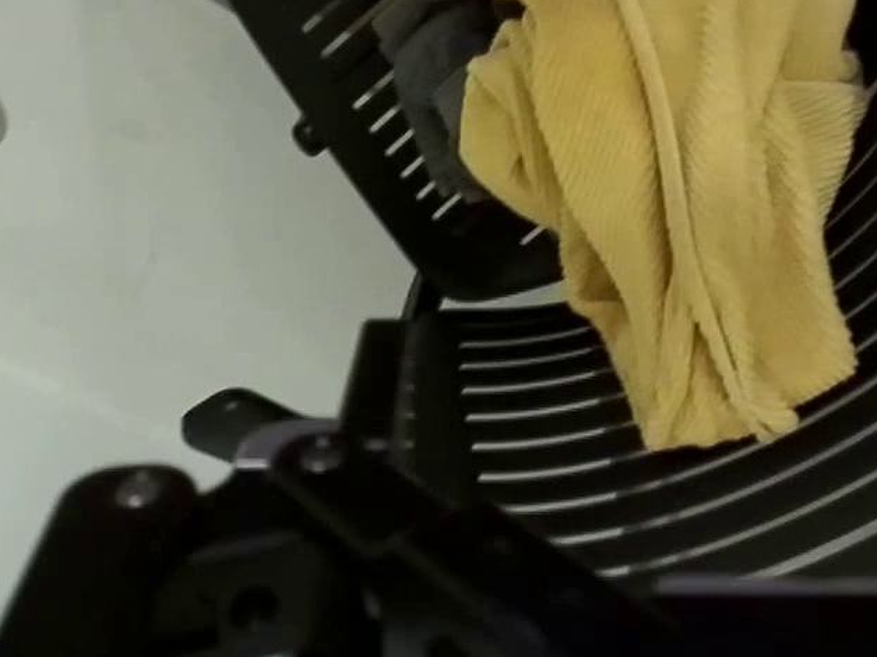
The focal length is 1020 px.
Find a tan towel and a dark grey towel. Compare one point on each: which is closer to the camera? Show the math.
Tan towel: pixel (687, 92), depth ≈ 62.9 cm
Dark grey towel: pixel (435, 42), depth ≈ 80.0 cm
Comparison: 62.9 < 80.0
Closer: tan towel
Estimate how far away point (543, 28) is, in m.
0.65
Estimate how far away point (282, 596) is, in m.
0.12
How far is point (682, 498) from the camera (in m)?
0.71
